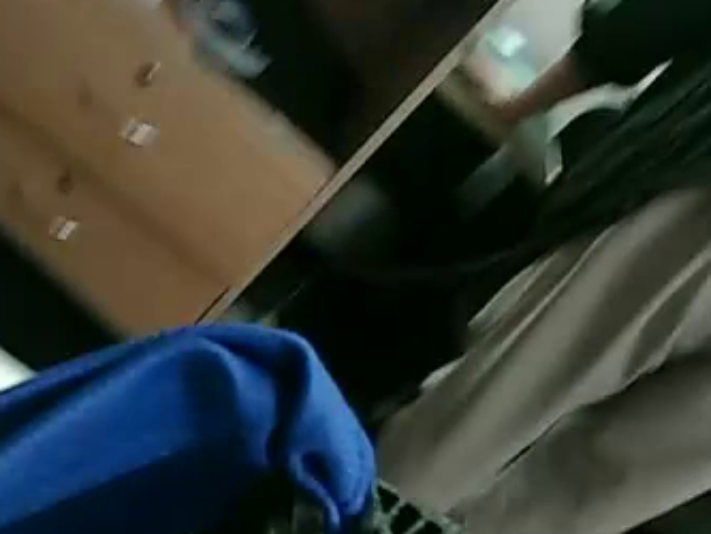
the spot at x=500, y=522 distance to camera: 1.34 meters
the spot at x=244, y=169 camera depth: 1.41 meters
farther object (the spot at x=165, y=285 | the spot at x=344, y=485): the spot at x=165, y=285
